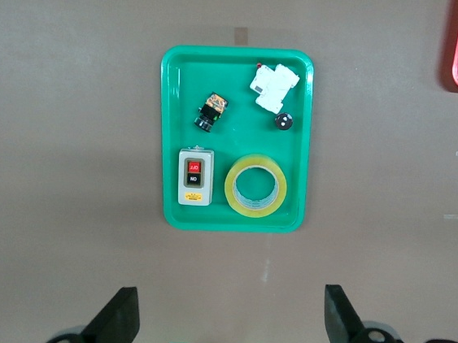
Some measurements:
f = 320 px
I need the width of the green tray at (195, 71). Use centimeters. 26.2 centimeters.
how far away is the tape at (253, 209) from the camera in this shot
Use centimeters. 57.2 centimeters.
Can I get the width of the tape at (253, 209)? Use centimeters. 10.9 centimeters.
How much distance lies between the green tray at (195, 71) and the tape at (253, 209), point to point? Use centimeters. 26.9 centimeters.
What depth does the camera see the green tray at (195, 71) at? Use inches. 22.2 inches.
